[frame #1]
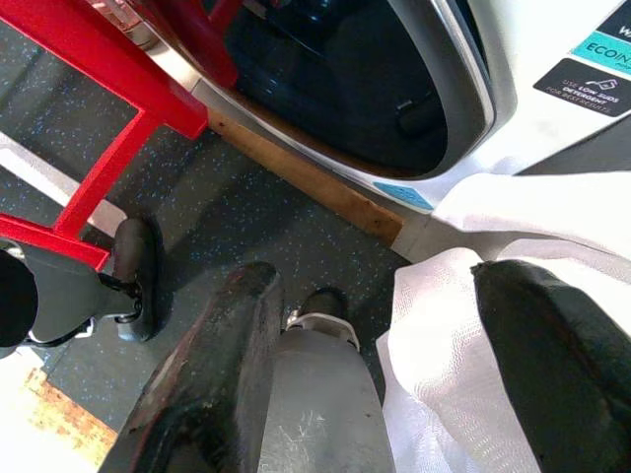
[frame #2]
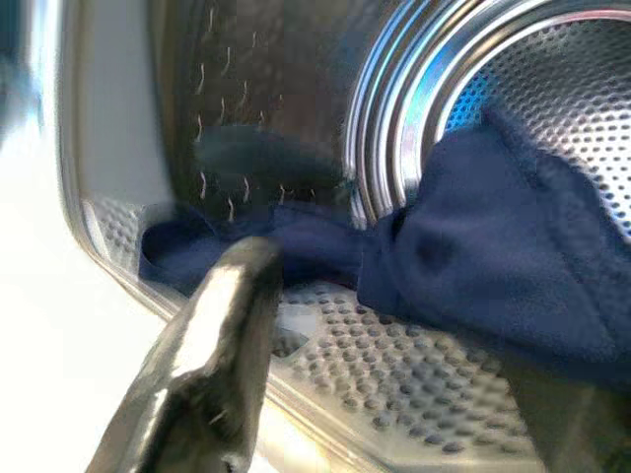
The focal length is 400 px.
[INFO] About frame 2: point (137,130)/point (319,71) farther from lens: Point (319,71)
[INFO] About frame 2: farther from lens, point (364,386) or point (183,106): Point (183,106)
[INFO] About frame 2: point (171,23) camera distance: 33.2 cm
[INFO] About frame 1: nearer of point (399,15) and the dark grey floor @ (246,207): Point (399,15)
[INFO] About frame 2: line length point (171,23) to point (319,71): 25.9 cm
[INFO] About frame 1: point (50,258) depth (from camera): 36.0 cm
